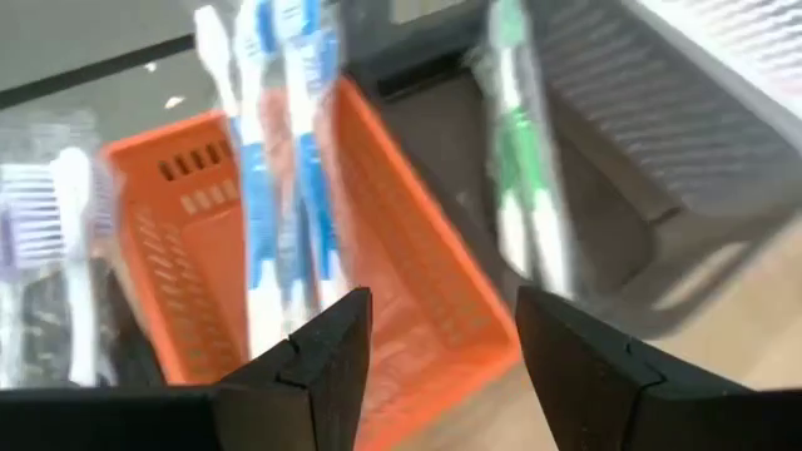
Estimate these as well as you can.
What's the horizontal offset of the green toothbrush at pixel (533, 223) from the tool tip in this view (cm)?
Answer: Should be 5.5 cm right.
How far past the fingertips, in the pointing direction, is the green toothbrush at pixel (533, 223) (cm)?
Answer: 9.9 cm along the approach axis.
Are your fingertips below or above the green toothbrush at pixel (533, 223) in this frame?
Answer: The fingertips appear below the green toothbrush at pixel (533, 223) in the frame.
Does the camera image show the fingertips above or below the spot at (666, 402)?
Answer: The fingertips appear above the spot at (666, 402) in the camera image.
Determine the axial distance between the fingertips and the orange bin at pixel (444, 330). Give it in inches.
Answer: Something like 2.7 in.
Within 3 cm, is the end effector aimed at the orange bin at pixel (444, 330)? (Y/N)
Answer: N
